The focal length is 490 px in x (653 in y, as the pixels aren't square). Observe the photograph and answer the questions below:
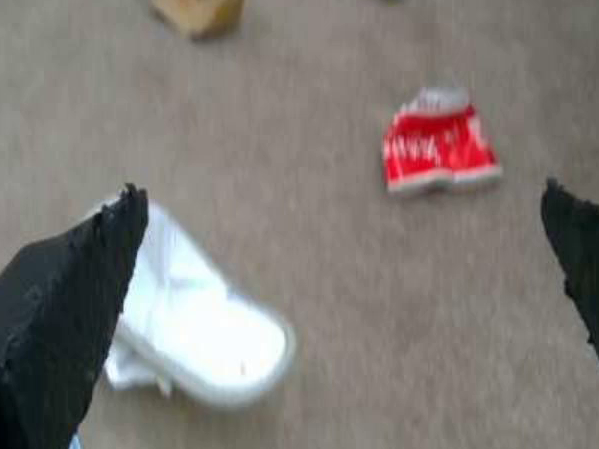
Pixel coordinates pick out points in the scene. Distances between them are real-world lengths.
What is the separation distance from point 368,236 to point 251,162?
16.2 cm

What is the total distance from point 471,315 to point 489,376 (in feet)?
0.181

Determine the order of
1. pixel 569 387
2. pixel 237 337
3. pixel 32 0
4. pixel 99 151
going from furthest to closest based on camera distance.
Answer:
1. pixel 32 0
2. pixel 99 151
3. pixel 569 387
4. pixel 237 337

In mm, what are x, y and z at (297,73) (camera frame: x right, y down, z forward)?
(-2, -170, 724)

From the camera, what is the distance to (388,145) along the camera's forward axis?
0.609m

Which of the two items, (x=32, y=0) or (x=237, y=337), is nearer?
(x=237, y=337)

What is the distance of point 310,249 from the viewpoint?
532 mm

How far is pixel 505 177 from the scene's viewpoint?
0.640 m

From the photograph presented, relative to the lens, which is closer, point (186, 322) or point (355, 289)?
point (186, 322)

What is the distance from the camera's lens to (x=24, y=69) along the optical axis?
0.656 m

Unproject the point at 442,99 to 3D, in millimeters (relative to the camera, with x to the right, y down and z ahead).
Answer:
(181, -119, 607)

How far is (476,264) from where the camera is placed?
547 millimetres

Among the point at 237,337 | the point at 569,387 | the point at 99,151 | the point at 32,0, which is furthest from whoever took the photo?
the point at 32,0

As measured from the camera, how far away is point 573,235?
4.35 inches

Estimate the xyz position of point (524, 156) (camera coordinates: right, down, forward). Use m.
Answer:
(0.316, -0.072, 0.670)

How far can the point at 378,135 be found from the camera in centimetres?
65.9

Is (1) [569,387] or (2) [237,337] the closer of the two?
(2) [237,337]

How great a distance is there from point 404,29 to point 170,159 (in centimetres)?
46.5

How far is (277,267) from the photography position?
0.515 metres

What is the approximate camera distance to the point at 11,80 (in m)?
0.639

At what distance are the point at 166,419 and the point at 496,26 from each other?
0.786 metres

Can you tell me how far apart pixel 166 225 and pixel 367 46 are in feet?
1.580

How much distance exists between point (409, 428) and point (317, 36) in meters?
0.520
